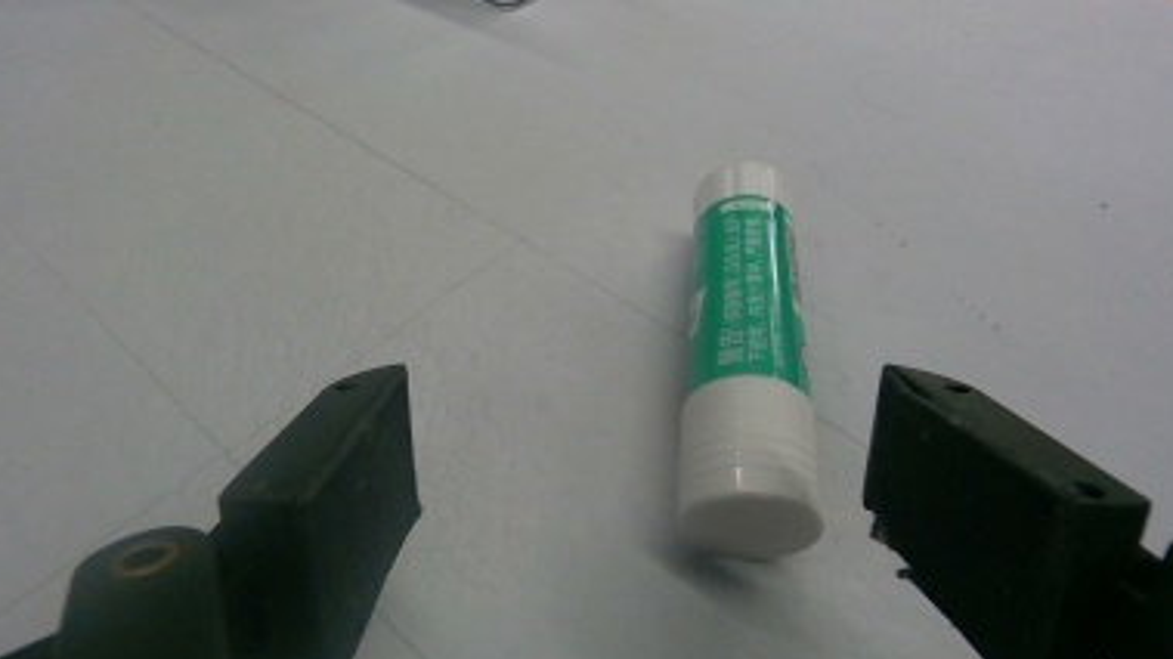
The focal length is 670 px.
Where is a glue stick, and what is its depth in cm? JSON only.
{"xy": [747, 515], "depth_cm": 11.9}
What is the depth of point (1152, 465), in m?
0.149
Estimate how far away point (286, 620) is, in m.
0.068
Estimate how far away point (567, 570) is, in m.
0.132
